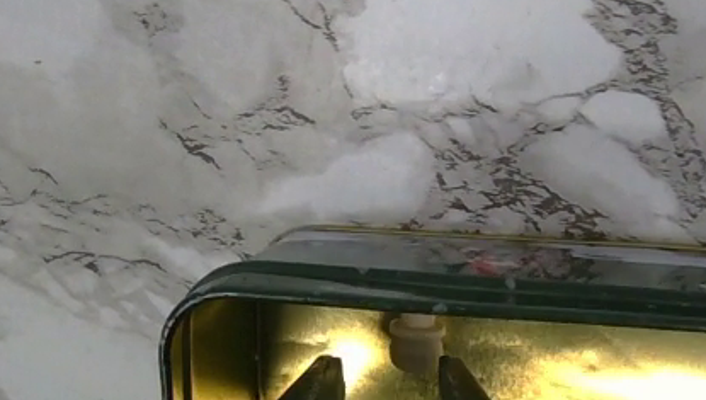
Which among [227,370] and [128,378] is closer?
[227,370]

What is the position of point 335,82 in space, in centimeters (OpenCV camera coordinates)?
(-0.3, -2.5, 16.7)

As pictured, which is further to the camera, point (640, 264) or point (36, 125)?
point (36, 125)

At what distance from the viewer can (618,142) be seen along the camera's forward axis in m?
0.16

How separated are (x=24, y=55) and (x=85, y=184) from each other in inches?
1.26

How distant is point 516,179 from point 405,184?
0.03 meters

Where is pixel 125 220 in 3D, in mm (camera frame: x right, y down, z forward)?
(-54, 5, 182)

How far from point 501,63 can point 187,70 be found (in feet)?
0.23

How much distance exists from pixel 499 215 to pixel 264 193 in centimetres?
5.4

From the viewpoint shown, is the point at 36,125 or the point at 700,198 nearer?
the point at 700,198

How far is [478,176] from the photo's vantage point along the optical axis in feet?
0.54

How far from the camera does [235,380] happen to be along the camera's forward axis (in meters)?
0.16

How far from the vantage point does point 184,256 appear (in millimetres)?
180

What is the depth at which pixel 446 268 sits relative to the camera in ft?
0.46

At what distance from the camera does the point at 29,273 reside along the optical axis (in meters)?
0.19

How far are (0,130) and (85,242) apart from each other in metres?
0.03

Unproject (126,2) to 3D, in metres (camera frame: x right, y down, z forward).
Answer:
(-0.050, -0.043, 0.175)

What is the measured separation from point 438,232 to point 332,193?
26mm

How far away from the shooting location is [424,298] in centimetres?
12.2

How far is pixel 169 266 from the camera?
0.594 feet

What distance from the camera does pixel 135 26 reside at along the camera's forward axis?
0.17 metres
